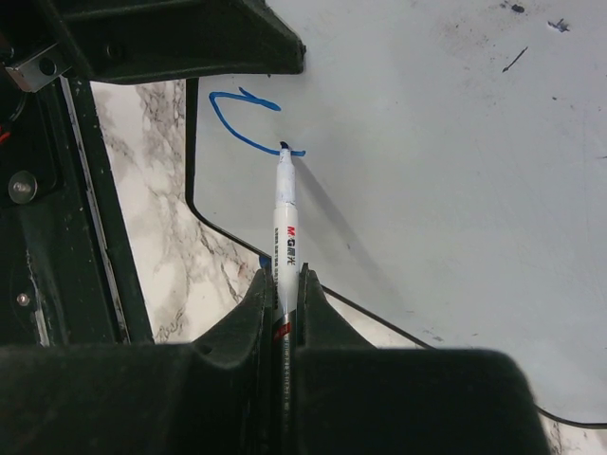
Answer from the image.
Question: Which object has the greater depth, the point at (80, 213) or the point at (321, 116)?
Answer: the point at (80, 213)

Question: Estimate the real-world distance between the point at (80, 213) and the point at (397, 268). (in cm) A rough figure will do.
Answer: approx. 29cm

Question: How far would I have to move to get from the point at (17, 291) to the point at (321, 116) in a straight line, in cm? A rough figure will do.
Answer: approx. 34cm

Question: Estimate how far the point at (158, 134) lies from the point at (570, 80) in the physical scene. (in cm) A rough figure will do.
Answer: approx. 30cm

